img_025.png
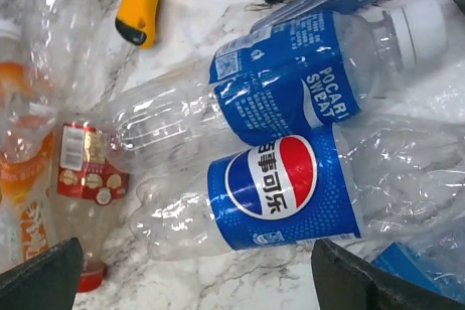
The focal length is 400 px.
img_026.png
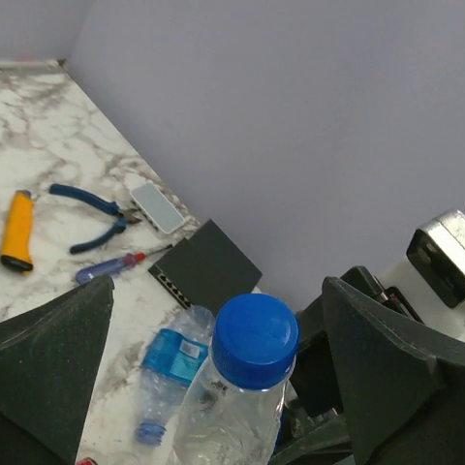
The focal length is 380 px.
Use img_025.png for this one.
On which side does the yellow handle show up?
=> Left.
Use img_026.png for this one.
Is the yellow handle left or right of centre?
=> Left.
